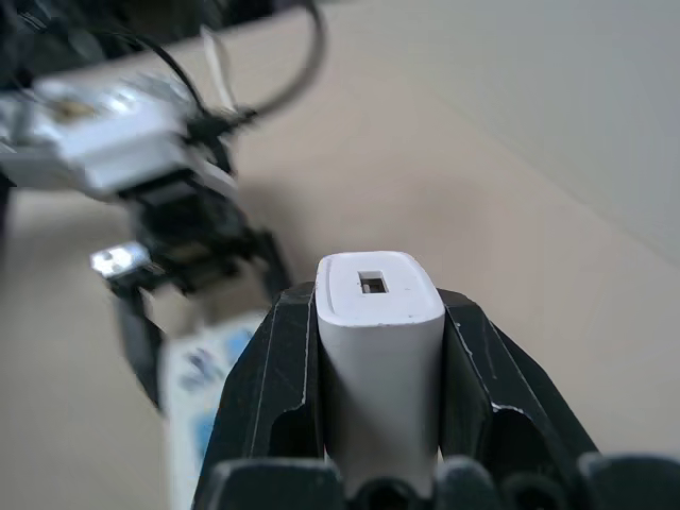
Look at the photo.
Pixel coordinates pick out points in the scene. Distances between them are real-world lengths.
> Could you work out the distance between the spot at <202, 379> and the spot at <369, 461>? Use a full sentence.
A string stretched from the spot at <202, 379> to the spot at <369, 461> would measure 130 mm.
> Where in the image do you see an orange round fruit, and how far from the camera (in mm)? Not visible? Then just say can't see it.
can't see it
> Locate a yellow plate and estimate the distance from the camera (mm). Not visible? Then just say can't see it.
can't see it
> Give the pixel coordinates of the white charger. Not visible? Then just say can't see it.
<380, 319>
